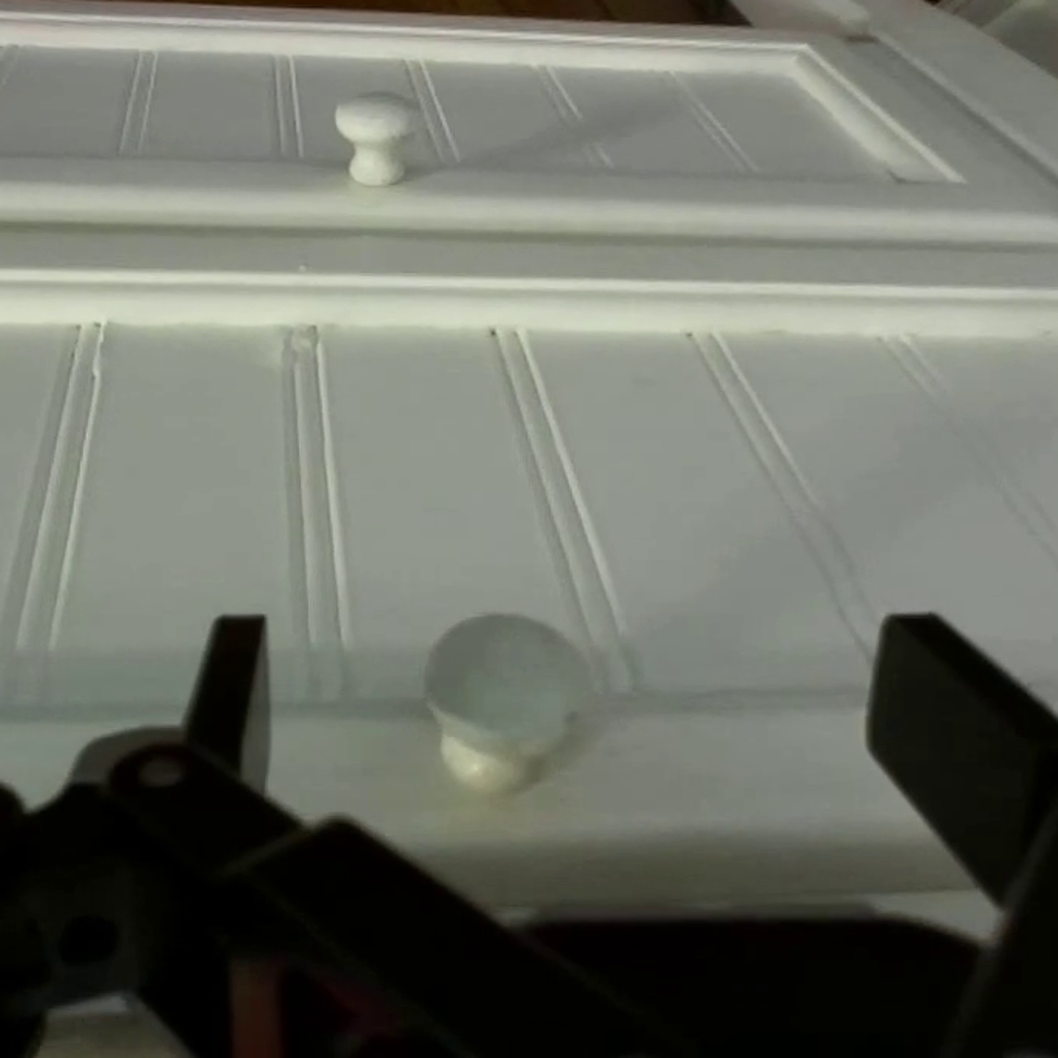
will need to grip the round white knob near (509, 694), how wide is it
(Unit: centimeters)
2.8 cm, roughly.
Can you tell how far the white top drawer near (238, 486) is from the camera? (Unit: centimeters)
Depth: 25.2 cm.
depth from camera for the round white knob near (509, 694)
(Unit: centimeters)
Estimated at 17.4 cm.
What's the distance between the round white knob near (509, 694) and the white top drawer near (238, 486)? (Unit: centimeters)
approx 9.9 cm
